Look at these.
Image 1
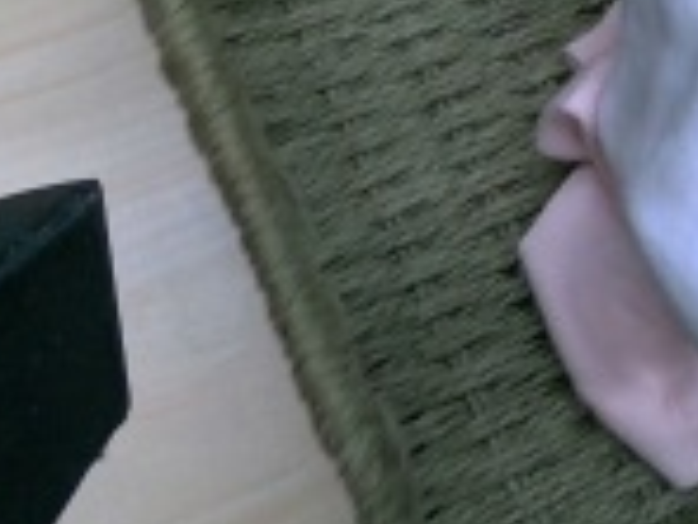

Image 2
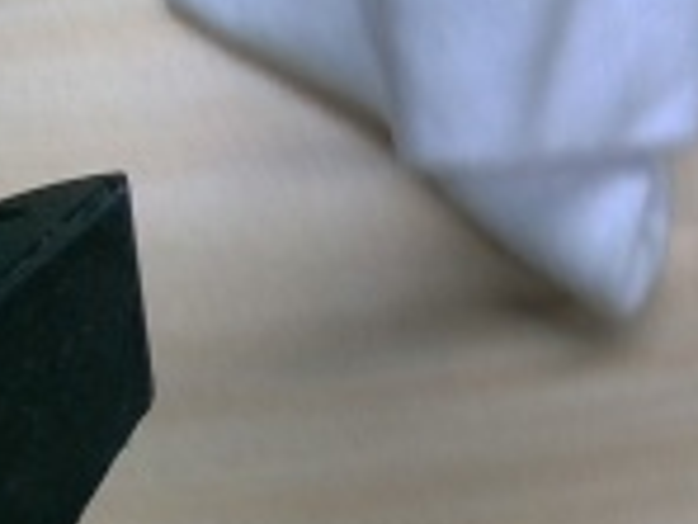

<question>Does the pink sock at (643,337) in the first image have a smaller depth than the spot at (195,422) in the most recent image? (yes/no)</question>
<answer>no</answer>
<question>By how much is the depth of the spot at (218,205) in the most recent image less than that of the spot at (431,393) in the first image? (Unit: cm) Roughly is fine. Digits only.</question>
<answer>10</answer>
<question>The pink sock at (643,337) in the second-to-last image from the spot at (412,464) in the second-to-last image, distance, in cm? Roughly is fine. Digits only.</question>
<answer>6</answer>
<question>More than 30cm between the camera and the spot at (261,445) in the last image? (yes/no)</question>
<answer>no</answer>
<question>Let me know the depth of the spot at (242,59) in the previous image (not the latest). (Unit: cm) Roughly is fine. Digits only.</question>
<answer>29</answer>
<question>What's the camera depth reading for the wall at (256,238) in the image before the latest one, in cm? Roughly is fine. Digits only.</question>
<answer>16</answer>
